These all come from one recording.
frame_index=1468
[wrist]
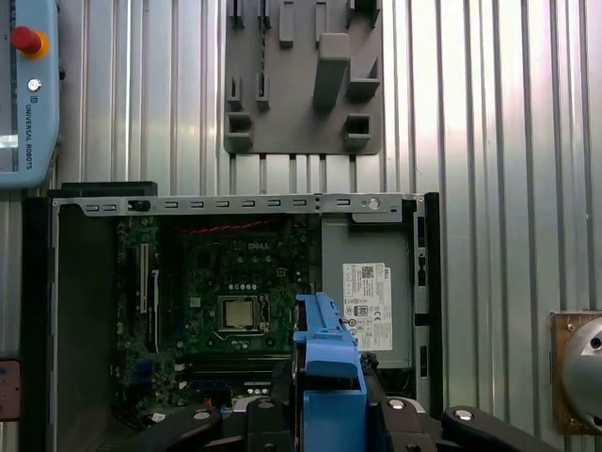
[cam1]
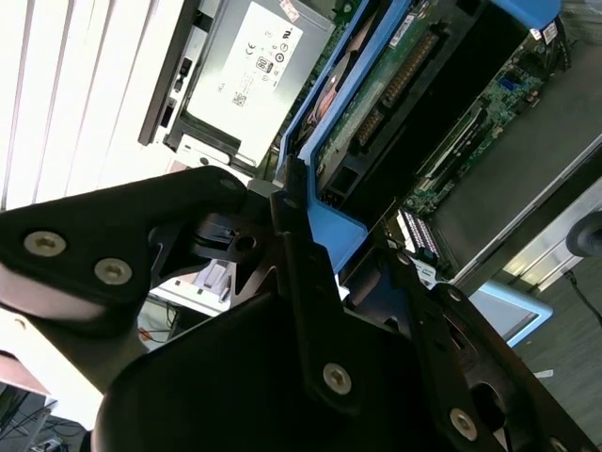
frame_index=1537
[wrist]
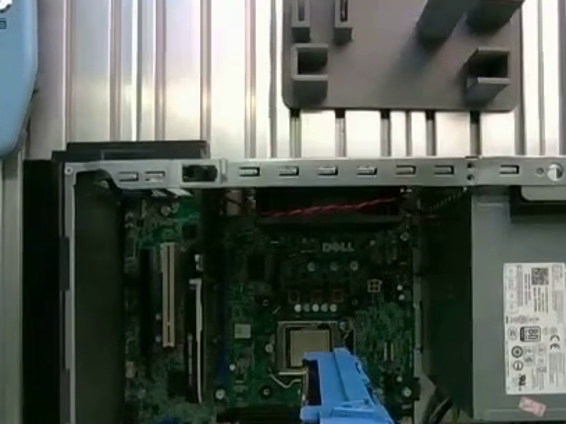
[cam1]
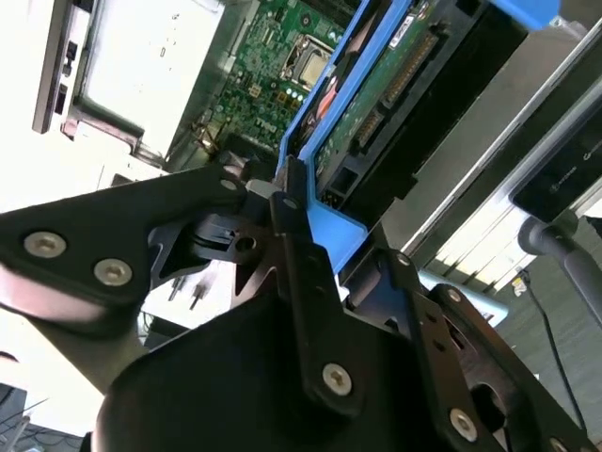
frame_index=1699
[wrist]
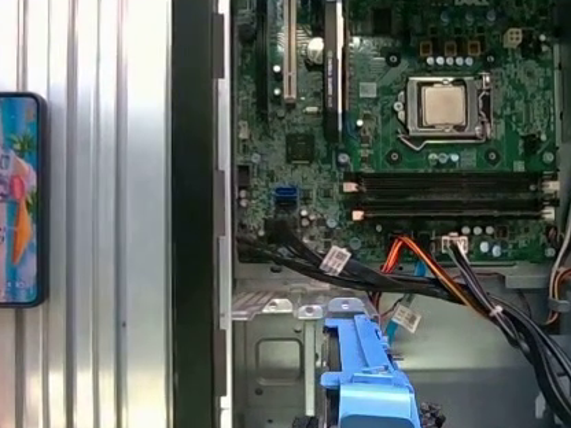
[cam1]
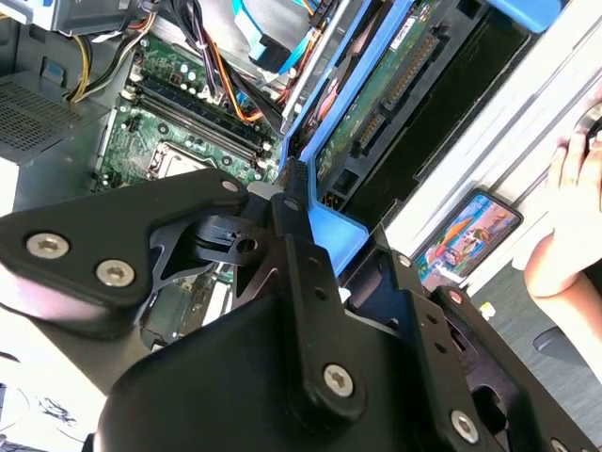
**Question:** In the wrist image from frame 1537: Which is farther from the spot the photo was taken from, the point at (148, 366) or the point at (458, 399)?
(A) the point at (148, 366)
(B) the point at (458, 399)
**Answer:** A

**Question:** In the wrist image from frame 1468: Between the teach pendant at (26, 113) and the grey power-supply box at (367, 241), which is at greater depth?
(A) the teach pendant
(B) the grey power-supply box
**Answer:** A

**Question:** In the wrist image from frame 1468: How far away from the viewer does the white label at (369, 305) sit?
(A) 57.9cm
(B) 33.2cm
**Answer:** B

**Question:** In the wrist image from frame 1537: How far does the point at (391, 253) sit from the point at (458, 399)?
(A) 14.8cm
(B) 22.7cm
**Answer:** A

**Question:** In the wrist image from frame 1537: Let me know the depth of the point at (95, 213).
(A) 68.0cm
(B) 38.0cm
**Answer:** B

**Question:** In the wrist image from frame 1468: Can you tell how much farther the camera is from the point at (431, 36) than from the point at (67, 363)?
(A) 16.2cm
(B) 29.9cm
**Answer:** A

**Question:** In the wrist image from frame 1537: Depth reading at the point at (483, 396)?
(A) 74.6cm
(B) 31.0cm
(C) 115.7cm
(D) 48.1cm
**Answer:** B

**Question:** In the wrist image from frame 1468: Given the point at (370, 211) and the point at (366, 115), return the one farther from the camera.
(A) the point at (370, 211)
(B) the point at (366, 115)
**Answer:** B

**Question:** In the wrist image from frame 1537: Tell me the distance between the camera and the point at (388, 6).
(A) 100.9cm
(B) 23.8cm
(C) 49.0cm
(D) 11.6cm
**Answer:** C

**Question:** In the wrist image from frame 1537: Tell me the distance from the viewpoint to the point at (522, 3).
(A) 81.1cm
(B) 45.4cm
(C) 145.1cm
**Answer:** B

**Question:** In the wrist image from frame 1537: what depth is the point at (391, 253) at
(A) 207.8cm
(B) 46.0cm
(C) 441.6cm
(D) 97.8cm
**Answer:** B

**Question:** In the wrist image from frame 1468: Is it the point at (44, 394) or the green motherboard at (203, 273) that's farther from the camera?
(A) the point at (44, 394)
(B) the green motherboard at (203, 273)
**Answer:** B

